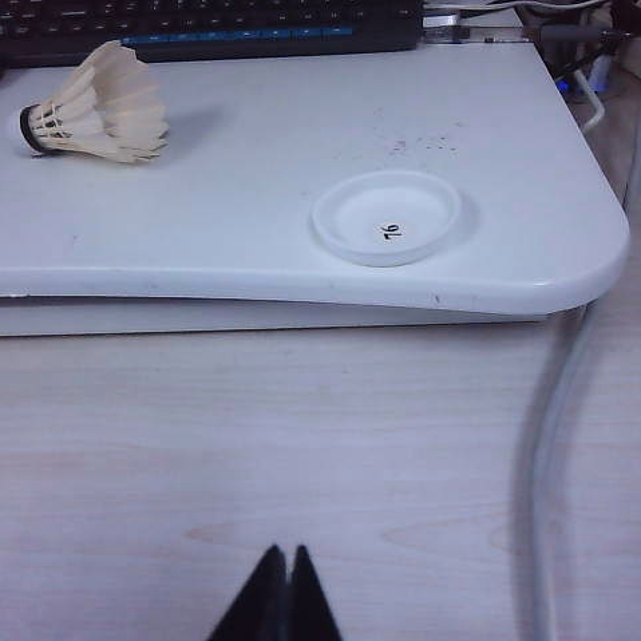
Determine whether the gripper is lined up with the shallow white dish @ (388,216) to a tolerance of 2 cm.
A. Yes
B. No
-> B
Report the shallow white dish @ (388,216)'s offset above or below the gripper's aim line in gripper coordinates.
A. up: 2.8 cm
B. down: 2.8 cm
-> B
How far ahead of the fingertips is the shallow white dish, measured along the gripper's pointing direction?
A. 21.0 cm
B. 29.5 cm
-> A
